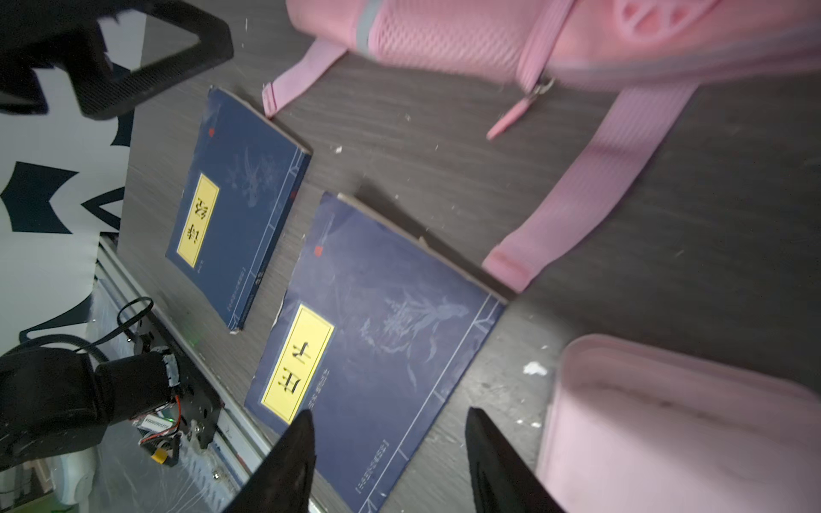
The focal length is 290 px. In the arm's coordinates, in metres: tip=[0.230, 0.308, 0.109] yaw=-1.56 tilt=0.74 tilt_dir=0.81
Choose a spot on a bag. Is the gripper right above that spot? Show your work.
Bag: at (623, 35)
Spot straight below the gripper: (472, 354)
Offset right in the image ≈ 0.067 m
Offset up in the image ≈ 0.129 m
Image right, in the arm's axes = (cos(yaw), sin(yaw)) = (cos(-1.56), sin(-1.56)) = (0.011, -1.000)
Image up, in the arm's axes = (-sin(yaw), cos(yaw)) = (1.000, 0.011)
Move = offset right * image right + offset up * image up = 0.067 * (0.011, -1.000) + 0.129 * (1.000, 0.011) = (0.130, -0.066) m
Target = tip + move = (0.230, 0.308) + (0.130, -0.066) = (0.360, 0.242) m
Length of the move = sqrt(0.130^2 + (-0.066)^2) = 0.146 m
Lined up (within 0.02 m)? 0.146 >= 0.02, so no
